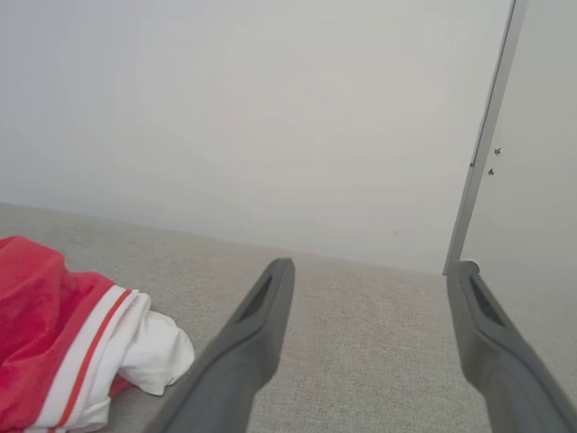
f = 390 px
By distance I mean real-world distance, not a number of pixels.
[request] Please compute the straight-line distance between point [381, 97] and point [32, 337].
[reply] about 19.8in
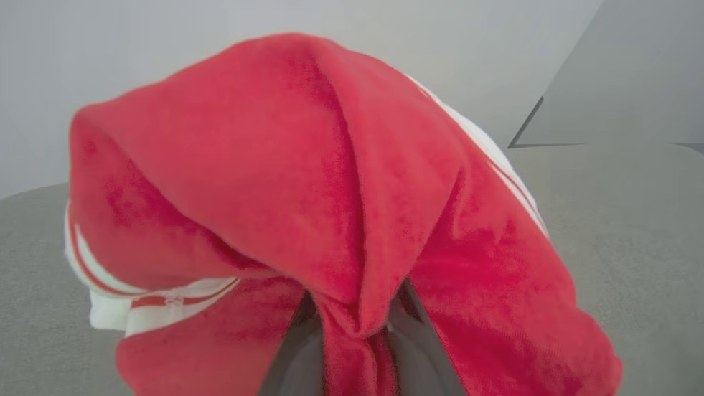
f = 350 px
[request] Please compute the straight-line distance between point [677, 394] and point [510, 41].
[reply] about 20.5in
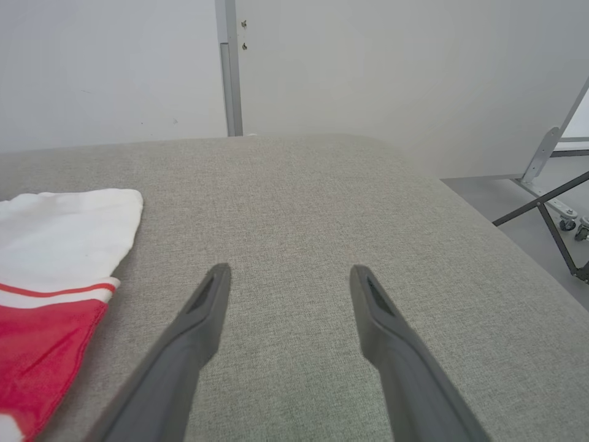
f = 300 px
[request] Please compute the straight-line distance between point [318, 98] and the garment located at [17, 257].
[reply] about 24.8in
